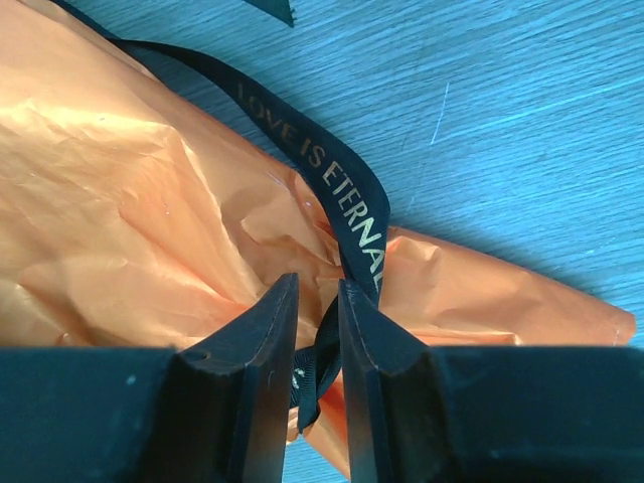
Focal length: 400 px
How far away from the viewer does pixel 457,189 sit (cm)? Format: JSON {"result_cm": 18.5}
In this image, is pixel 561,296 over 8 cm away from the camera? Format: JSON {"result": true}
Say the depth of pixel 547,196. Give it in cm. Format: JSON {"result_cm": 18.2}
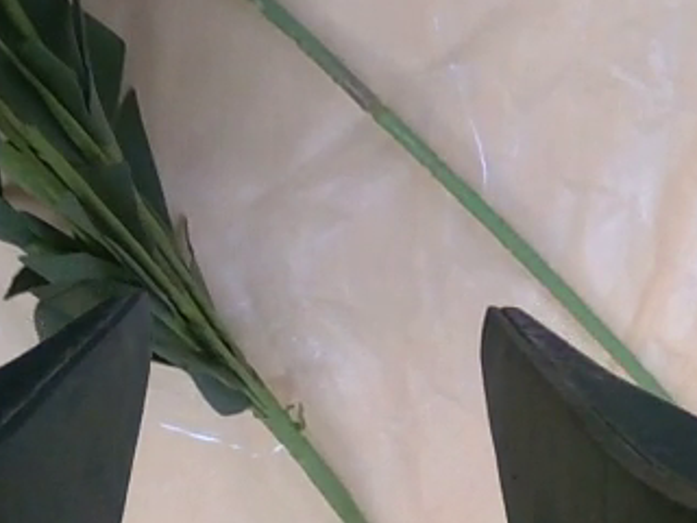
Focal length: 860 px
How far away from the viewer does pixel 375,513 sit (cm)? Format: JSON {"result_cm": 26.3}
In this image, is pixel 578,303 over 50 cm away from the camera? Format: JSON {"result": false}
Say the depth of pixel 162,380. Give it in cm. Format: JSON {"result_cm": 22.9}
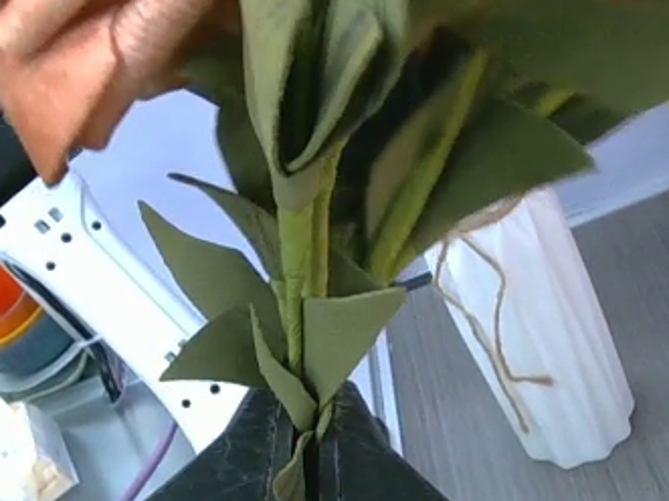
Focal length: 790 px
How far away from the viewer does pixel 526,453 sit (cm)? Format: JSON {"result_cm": 53.4}
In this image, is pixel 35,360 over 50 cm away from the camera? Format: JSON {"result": true}
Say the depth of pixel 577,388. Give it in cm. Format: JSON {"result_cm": 45.8}
